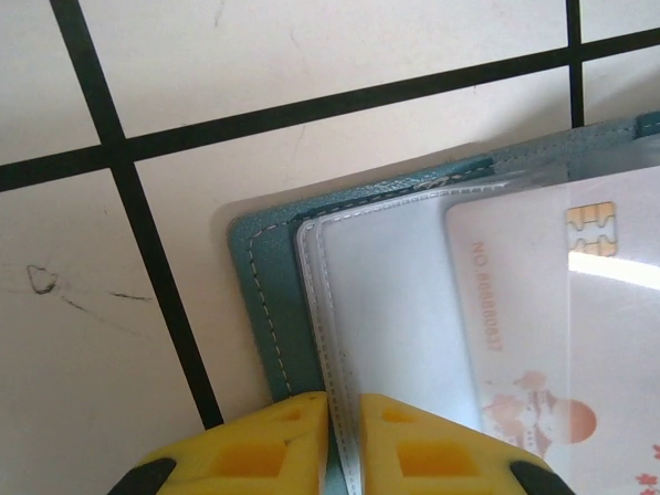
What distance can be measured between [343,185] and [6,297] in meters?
0.063

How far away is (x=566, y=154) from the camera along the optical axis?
9.8 centimetres

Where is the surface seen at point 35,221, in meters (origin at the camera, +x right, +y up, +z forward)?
(-0.049, 0.004, 0.073)

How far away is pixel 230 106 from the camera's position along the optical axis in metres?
0.079

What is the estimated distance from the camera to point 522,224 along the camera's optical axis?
0.092 meters

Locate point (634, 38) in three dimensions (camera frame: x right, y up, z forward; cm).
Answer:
(7.3, 5.0, 10.4)

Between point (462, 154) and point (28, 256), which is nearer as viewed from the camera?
point (28, 256)

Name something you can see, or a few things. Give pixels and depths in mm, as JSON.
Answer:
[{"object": "pale pinkish-white credit card", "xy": [538, 317], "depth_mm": 97}]

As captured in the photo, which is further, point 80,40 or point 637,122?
point 637,122

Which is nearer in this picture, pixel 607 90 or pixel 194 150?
pixel 194 150

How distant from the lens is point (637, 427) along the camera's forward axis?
0.356 feet

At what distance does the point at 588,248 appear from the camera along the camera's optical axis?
97mm

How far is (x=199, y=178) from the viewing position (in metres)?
0.079

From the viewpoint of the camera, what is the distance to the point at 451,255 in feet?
0.307

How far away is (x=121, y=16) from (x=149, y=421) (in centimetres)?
7.3

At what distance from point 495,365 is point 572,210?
0.127 feet

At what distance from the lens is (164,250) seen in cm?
8.0

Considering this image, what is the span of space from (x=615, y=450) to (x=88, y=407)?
0.409ft
